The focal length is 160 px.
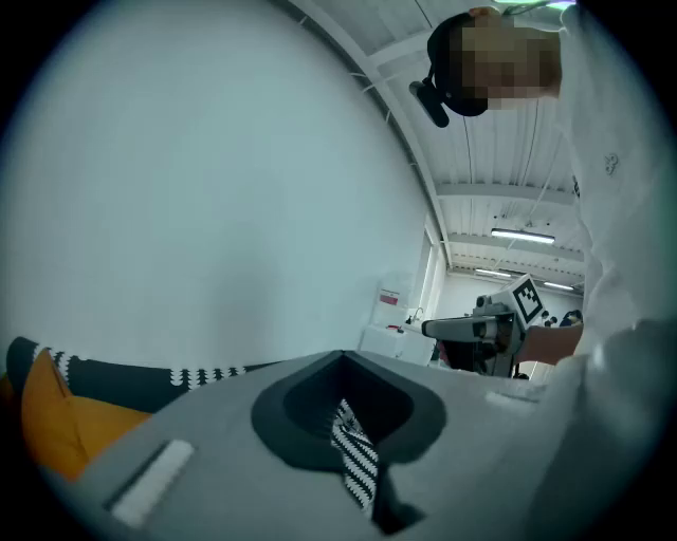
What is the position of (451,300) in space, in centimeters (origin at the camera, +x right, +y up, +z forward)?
(355.1, -96.9, 448.9)

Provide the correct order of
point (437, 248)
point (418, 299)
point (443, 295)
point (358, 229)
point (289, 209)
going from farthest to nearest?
point (443, 295) > point (437, 248) > point (418, 299) > point (358, 229) > point (289, 209)

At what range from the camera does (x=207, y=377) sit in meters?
0.437

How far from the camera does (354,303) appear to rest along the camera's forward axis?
114.1cm

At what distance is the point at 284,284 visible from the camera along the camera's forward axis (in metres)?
0.717

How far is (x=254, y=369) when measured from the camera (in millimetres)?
608

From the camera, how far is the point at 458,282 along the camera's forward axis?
446.9 centimetres

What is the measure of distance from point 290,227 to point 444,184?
2542mm

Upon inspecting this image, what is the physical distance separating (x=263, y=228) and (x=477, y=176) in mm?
2688

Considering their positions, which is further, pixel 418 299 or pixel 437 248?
pixel 437 248

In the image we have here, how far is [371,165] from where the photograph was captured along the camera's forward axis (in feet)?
3.579

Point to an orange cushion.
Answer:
(63, 434)

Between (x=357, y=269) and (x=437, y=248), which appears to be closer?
(x=357, y=269)

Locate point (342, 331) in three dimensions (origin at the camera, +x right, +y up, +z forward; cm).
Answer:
(0.9, -42.8, 107.7)

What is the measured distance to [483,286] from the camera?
396.9 cm

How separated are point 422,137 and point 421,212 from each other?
0.984 meters

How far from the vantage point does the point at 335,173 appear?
2.784 feet

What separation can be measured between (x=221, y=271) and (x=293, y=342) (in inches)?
20.36
